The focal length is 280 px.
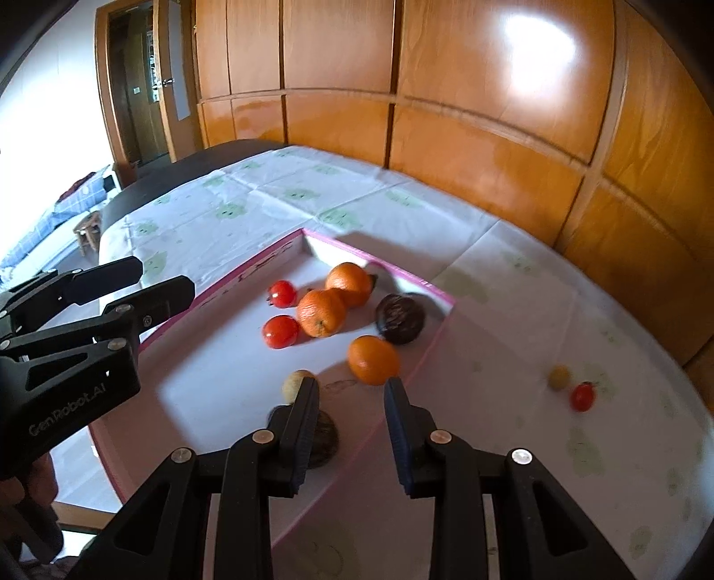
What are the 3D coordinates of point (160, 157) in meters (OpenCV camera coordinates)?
(-2.475, -2.004, 2.495)

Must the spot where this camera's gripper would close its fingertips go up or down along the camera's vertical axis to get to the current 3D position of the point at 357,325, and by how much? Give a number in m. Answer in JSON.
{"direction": "up", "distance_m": 0.025}

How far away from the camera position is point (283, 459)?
7.0cm

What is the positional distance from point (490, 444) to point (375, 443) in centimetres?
9.1

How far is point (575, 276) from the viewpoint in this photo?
12.39 inches

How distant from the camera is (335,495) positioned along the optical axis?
152 millimetres

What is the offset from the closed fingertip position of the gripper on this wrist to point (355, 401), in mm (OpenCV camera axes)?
(2, 30, 67)

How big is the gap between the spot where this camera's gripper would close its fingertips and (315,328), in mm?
91

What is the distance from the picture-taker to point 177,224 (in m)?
0.371

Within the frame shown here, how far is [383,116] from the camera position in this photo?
17.65 inches

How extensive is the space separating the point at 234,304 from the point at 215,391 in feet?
0.303

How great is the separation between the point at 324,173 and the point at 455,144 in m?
0.252

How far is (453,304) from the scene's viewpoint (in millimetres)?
224

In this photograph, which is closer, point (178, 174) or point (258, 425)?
point (258, 425)

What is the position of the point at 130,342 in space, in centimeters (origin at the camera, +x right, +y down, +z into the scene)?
(-7.8, 1.1, 7.4)

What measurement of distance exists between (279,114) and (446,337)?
2.568 feet

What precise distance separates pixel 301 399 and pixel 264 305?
0.566 ft

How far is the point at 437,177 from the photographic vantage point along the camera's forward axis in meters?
0.457

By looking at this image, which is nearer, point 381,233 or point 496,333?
point 496,333

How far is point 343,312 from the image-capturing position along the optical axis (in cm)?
21.8

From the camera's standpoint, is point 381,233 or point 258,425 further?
point 381,233

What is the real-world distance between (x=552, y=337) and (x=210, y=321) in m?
0.358

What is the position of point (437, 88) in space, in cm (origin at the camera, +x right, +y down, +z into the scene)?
(14.9, -38.5, 33.6)

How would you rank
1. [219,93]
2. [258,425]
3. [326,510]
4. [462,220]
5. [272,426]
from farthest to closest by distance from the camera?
[219,93]
[462,220]
[258,425]
[326,510]
[272,426]

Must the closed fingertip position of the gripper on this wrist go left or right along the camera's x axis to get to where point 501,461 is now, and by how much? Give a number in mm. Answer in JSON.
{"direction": "right", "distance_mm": 46}

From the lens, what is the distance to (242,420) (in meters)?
0.181

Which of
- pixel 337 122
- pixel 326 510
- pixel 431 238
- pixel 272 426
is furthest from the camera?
pixel 337 122
